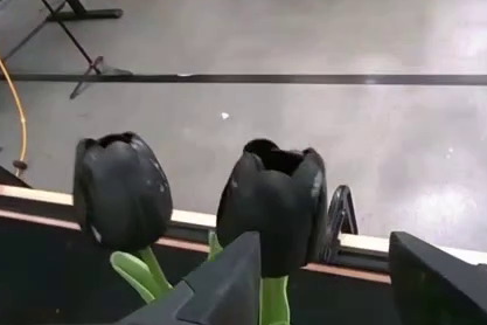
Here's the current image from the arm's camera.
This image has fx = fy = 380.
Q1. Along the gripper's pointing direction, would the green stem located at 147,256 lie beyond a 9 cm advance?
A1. No.

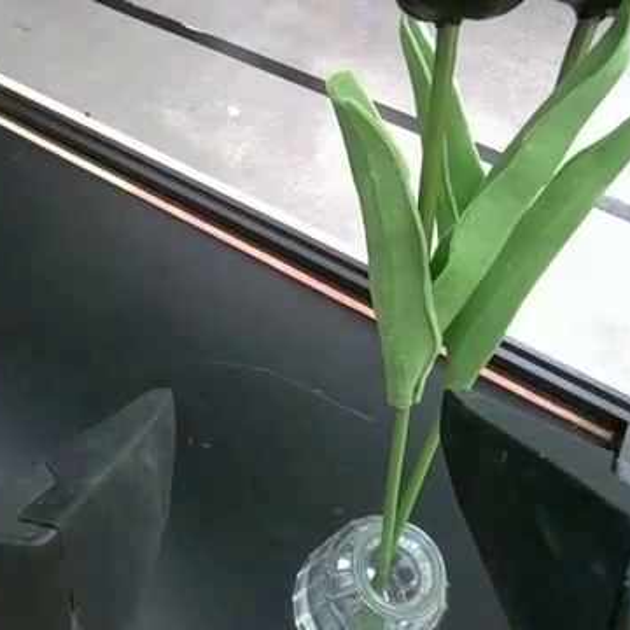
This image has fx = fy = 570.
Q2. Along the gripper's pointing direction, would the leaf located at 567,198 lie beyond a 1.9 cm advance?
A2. Yes.

